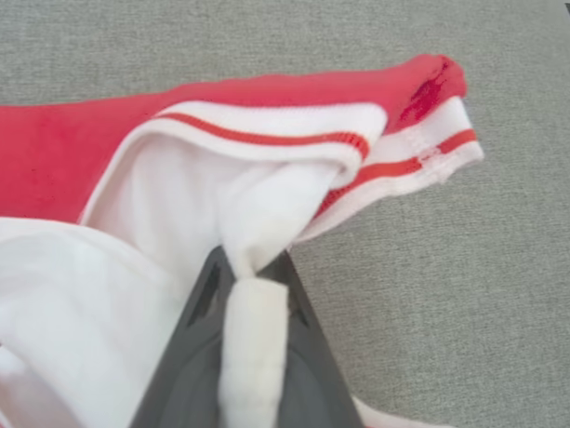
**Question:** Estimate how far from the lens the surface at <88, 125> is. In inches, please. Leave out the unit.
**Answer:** 7

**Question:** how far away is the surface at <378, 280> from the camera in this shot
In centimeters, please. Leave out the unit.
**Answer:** 20

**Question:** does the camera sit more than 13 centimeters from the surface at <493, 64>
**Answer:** yes

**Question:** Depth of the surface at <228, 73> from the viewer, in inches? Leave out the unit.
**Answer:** 8

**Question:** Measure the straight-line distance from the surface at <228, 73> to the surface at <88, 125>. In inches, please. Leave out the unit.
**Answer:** 3

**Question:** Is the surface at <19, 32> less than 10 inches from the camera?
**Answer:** yes

